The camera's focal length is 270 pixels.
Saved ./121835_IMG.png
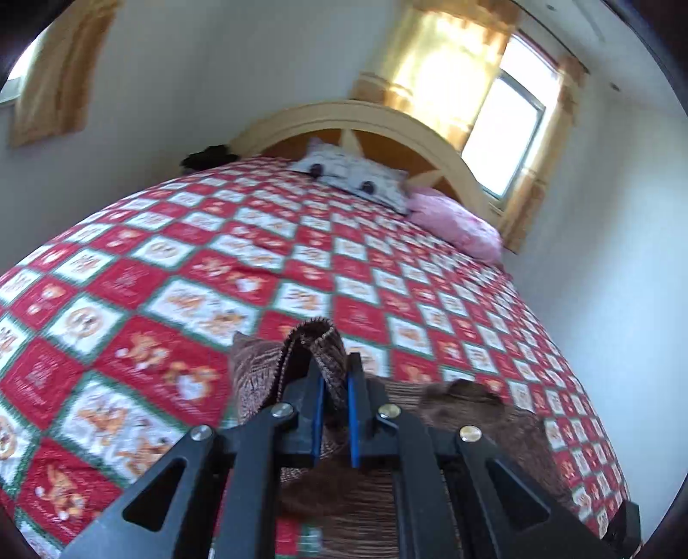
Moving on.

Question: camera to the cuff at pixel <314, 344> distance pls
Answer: 12cm

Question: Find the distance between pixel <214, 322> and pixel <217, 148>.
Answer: 149cm

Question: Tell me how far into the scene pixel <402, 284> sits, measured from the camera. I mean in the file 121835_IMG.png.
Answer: 63cm

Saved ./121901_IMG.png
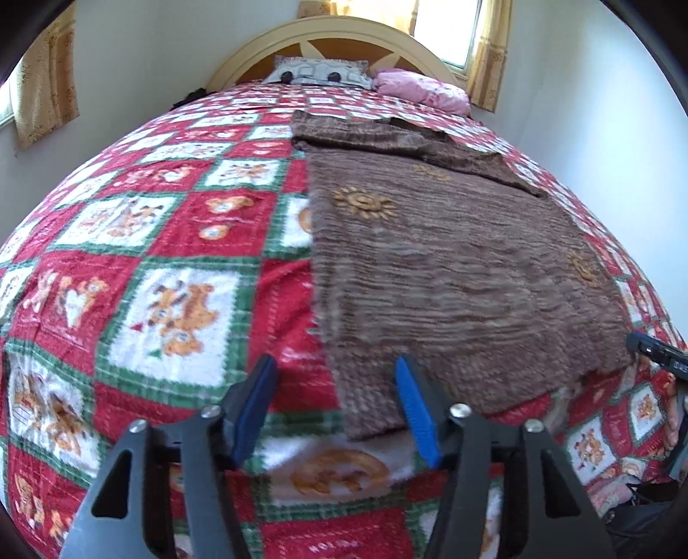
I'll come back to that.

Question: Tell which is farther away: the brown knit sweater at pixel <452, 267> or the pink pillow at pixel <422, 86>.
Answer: the pink pillow

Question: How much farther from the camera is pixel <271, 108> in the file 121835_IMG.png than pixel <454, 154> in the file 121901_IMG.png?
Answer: 91cm

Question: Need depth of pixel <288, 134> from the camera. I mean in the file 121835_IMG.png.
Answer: 137cm

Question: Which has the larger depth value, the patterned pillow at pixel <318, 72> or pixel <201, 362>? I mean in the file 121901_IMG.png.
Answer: the patterned pillow at pixel <318, 72>

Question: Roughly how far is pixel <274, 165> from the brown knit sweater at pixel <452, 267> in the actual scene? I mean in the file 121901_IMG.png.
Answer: 22cm

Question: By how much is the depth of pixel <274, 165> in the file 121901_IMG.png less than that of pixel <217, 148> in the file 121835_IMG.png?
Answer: 105cm

